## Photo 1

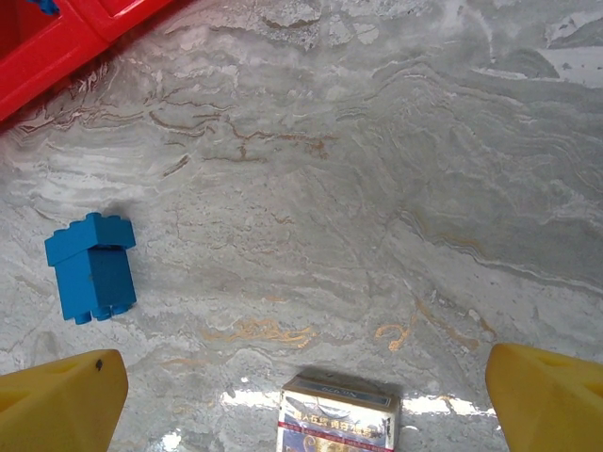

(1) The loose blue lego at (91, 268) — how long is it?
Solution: My estimate is 6.7 cm.
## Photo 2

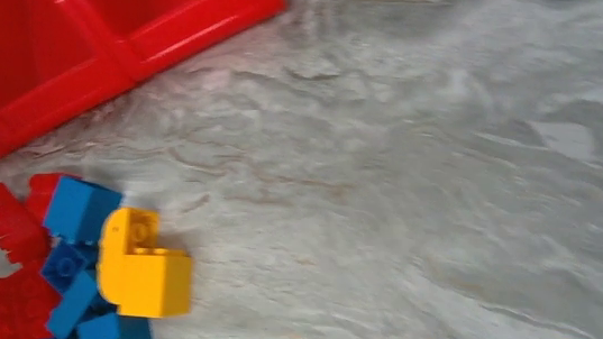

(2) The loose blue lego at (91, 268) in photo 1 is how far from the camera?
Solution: Approximately 23.2 cm.
